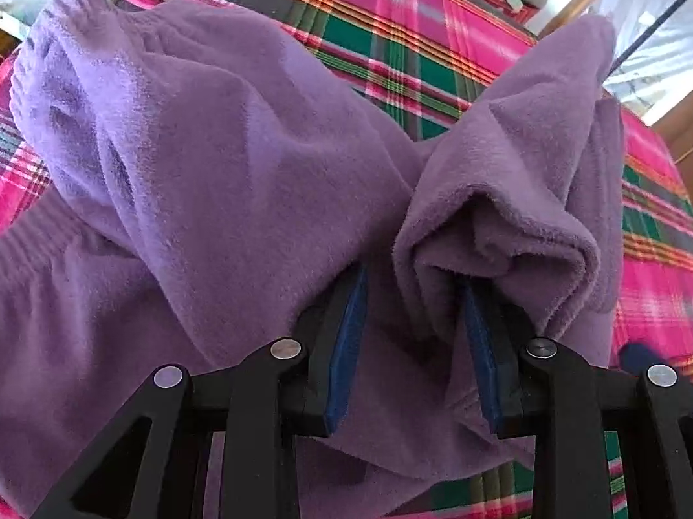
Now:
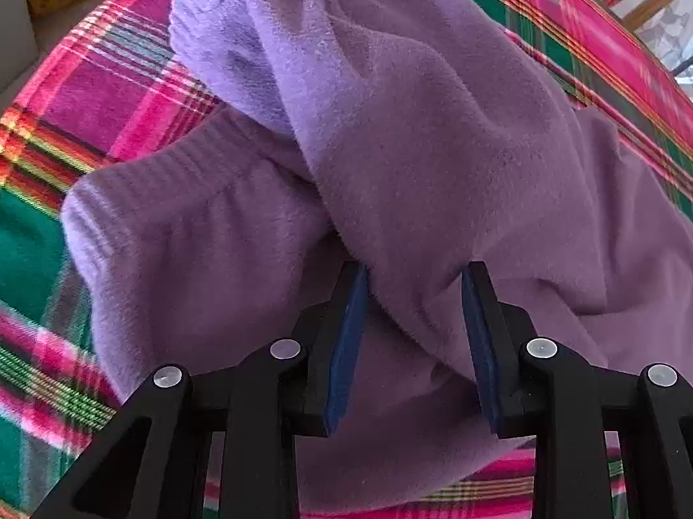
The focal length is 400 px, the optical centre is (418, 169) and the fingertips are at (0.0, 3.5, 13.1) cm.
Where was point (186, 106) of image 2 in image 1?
[29, 191]
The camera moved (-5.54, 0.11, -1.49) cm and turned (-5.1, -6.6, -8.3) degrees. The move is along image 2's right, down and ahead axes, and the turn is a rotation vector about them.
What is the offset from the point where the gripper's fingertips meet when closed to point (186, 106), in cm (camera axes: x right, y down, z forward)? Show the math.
Match in image 1: (29, 191)
Lens distortion: too large to triangulate
Estimated depth ≈ 13.6 cm
Right of the camera ≈ -9.1 cm
Down from the camera ≈ -2.5 cm
Offset = (right, down, depth) - fingertips = (-9.1, -2.5, 13.6) - (0.0, 3.5, 13.1) = (-9.1, -6.0, 0.5) cm
Would closing now pinch that exact spot? no
